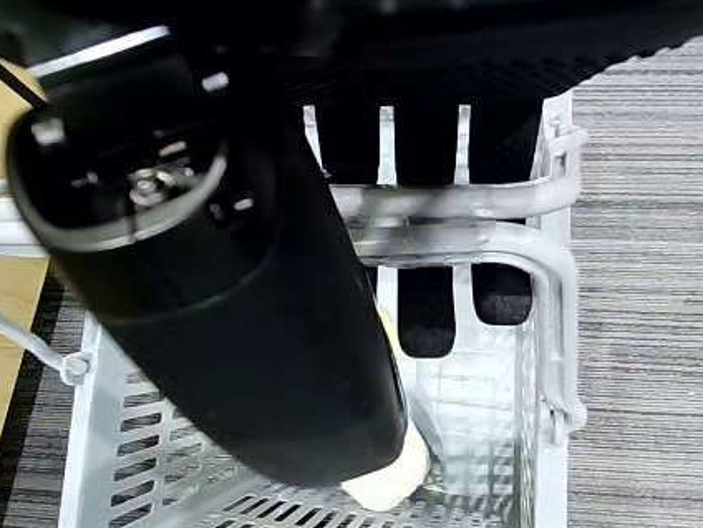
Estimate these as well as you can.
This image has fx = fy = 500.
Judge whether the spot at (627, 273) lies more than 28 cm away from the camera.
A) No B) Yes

B) Yes

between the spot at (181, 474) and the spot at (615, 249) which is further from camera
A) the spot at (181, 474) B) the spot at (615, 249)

B) the spot at (615, 249)

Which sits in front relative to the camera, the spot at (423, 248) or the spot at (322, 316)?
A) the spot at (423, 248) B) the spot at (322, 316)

B) the spot at (322, 316)

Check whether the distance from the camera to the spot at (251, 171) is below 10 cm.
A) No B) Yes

B) Yes

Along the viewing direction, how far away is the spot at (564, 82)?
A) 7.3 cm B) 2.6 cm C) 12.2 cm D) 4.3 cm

A) 7.3 cm

